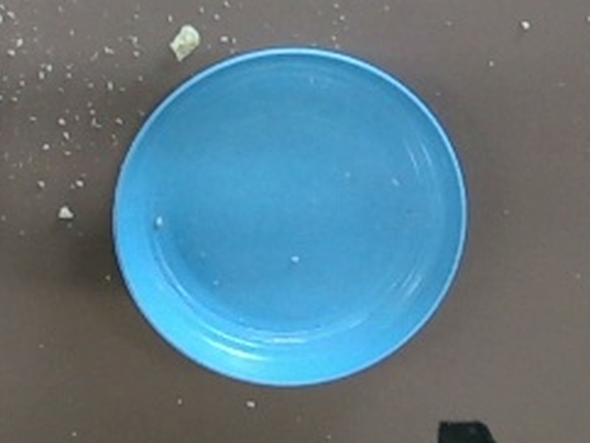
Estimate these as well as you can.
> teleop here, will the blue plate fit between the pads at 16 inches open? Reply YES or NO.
YES
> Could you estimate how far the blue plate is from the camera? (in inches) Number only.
21.6
